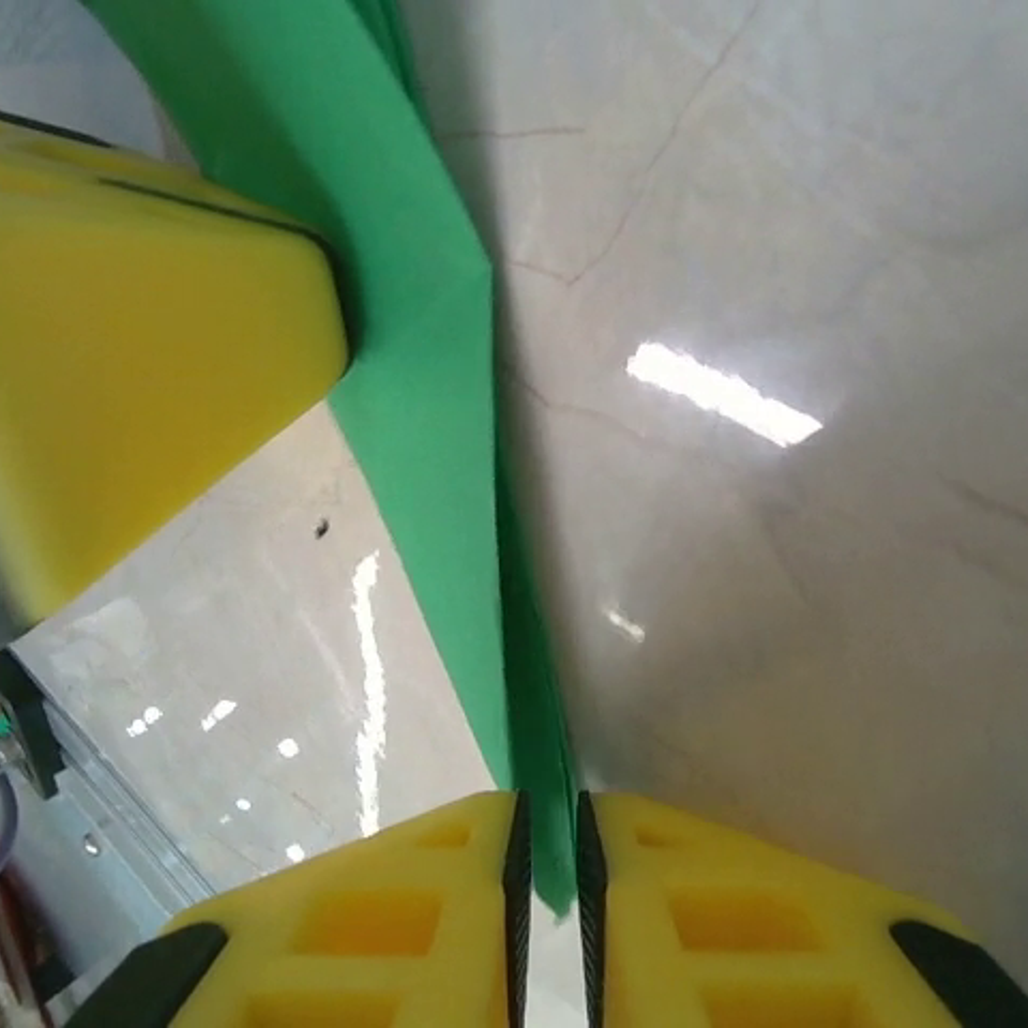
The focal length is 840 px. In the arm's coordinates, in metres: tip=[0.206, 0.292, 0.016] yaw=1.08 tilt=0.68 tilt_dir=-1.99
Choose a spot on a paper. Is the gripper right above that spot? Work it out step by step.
Paper: pixel (433, 365)
Spot straight below the gripper: (588, 798)
Error right in the picture ≈ -0.019 m
Error up in the picture ≈ 0.049 m
Picture right, in the arm's axes = (cos(yaw), sin(yaw)) = (cos(1.08), sin(1.08)) = (0.471, 0.882)
Picture up, in the arm's axes = (-sin(yaw), cos(yaw)) = (-0.882, 0.471)
Move = error right × picture right + error up × picture up = -0.019 × (0.471, 0.882) + 0.049 × (-0.882, 0.471) = (-0.052, 0.006) m
Goal = tip + move = (0.206, 0.292) + (-0.052, 0.006) = (0.154, 0.298) m
Distance to move = √((-0.052)² + 0.006²) = 0.052 m
Lined up (within 0.02 m)? 0.052 ≥ 0.02, so no
